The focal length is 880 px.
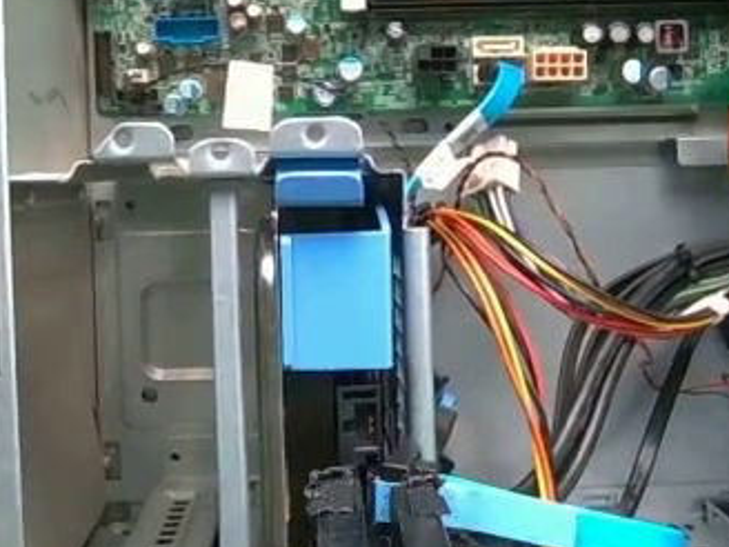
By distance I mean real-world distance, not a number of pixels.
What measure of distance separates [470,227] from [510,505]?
111 mm

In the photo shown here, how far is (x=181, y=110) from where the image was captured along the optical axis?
0.295 metres

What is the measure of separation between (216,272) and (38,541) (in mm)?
108

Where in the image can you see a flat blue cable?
[563, 525]

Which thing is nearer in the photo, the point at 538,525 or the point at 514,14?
the point at 538,525

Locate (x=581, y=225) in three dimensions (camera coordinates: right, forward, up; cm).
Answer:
(7.9, 32.7, 1.8)

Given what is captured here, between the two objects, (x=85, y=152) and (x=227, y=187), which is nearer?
(x=227, y=187)

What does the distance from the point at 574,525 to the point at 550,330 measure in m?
0.158

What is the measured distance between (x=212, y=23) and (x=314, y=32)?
3.6cm

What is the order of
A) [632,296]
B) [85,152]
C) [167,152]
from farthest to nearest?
[85,152] > [632,296] > [167,152]

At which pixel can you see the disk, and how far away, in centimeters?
(338,276), 16.8 centimeters

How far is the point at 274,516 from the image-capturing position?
0.181 metres

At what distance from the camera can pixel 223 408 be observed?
174 millimetres

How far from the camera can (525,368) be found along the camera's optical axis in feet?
0.872

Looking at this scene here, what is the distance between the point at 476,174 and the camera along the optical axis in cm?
30.9

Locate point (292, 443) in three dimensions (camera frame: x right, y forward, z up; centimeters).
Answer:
(-1.4, 17.5, -3.3)

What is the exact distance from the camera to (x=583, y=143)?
1.055 feet

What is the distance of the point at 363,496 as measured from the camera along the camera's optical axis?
168mm

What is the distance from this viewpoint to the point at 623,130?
1.056ft
